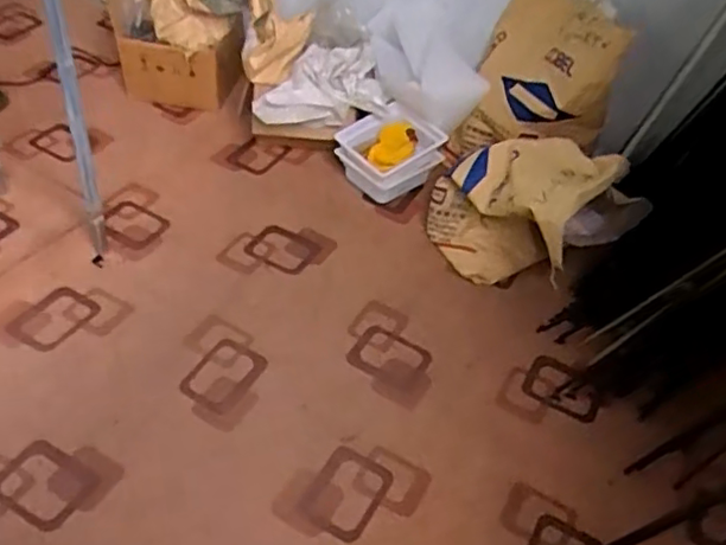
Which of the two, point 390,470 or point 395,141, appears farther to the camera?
point 395,141

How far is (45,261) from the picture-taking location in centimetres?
175.1

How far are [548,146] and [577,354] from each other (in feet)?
1.732

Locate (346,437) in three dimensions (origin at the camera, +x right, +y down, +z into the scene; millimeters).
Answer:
(-35, 360, 1559)

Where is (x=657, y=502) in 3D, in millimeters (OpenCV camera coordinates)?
(619, 484, 1502)

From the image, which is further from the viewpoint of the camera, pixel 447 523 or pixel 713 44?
pixel 713 44

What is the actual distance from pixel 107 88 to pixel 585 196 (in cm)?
147.6

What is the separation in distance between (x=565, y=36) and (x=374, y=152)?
0.616 metres

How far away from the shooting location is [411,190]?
2.091 metres

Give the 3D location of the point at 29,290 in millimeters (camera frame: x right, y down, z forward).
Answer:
(-821, 45, 1759)

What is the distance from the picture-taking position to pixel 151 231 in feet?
6.654

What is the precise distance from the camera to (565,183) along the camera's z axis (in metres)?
1.666

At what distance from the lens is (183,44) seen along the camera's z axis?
7.437 ft

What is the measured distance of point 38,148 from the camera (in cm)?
229.0

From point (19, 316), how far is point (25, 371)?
0.658 feet

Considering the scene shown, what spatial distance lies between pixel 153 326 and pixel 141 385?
0.210 m

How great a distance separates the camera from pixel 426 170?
2097mm

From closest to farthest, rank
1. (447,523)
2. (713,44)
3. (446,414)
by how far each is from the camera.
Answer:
(447,523) → (446,414) → (713,44)

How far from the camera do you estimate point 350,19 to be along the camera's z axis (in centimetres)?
211.4

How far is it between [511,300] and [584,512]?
60.3cm

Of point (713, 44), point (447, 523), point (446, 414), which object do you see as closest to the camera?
point (447, 523)

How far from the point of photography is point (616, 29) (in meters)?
1.718
